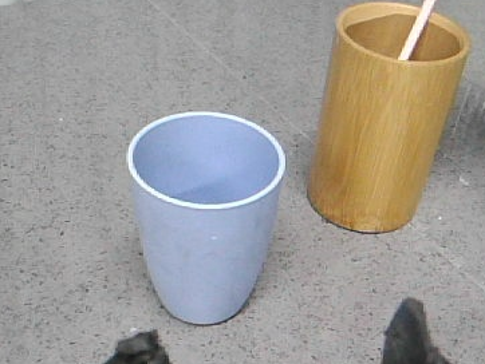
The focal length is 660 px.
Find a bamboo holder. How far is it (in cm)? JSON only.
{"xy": [386, 105], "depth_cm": 38.4}
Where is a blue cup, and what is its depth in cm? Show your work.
Position in the image: (206, 169)
Edges: (206, 113), (206, 323)
Size in the image = 323 - 113 = 210 px
True size ≈ 11.7 cm
Distance = focal length * true size / size in the image = 660 * 11.7 / 210 = 36.8 cm
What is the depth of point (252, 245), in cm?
33.5
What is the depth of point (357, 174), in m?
0.42
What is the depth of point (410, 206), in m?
0.45
